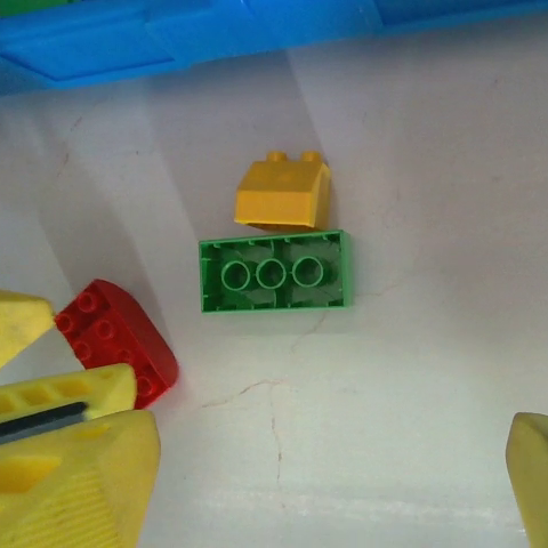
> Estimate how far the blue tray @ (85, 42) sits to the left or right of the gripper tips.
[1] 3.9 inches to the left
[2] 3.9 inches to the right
[1] 3.9 inches to the left
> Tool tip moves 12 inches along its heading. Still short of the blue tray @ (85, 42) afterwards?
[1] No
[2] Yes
[1] No
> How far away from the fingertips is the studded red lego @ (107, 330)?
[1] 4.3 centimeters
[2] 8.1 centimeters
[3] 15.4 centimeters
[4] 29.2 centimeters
[3] 15.4 centimeters
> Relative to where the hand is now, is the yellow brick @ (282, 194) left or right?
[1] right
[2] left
[2] left
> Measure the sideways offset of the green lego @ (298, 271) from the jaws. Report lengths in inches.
0.6 inches to the left
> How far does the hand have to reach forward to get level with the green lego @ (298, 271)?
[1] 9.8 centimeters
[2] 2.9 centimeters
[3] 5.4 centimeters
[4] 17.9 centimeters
[1] 9.8 centimeters
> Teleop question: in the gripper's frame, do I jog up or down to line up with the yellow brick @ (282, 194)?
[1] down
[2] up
[2] up
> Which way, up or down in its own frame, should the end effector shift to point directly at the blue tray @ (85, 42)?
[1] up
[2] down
[1] up
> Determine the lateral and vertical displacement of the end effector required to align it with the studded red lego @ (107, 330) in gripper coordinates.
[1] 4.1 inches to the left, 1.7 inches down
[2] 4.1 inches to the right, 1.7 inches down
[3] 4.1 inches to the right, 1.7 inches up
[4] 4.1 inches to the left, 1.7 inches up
[1] 4.1 inches to the left, 1.7 inches down
